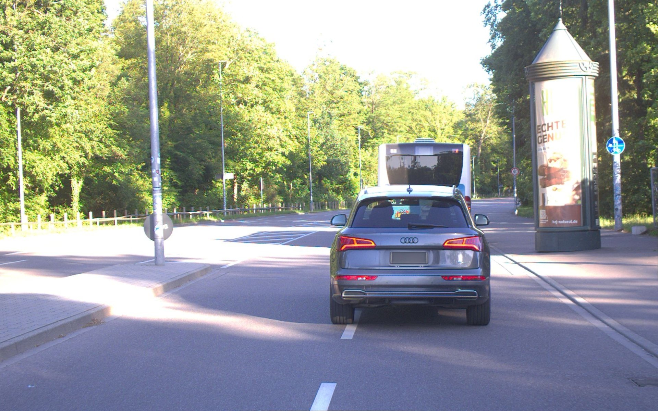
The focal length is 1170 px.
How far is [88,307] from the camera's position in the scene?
15.5 meters

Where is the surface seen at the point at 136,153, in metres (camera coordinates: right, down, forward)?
(-11.08, -2.76, 68.42)

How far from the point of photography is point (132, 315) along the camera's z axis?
51.2ft

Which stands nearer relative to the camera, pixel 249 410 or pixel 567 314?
pixel 249 410

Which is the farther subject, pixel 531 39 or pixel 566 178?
pixel 531 39

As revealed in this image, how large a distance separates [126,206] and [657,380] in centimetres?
6880

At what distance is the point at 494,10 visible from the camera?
60.5 metres

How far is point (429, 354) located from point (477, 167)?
19490 mm

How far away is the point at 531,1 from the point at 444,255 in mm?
48617

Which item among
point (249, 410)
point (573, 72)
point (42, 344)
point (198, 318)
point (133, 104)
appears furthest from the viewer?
point (133, 104)

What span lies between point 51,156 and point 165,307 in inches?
1865

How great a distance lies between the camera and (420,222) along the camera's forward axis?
12.8 m

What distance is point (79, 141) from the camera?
6412cm

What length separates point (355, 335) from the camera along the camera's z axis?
13232 millimetres

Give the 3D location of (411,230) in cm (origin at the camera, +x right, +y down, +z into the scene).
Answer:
(91, 31, 1271)

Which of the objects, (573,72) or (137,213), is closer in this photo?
(573,72)

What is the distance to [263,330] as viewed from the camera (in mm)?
13856

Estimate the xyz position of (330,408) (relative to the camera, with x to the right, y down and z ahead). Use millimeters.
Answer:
(25, 1538, 8792)

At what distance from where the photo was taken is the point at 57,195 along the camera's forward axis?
69.2 meters

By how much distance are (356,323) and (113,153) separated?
57.0m

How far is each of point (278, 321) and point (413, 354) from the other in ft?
11.0

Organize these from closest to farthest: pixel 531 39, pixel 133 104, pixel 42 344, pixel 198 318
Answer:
pixel 42 344, pixel 198 318, pixel 531 39, pixel 133 104

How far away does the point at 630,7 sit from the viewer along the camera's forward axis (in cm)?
4358
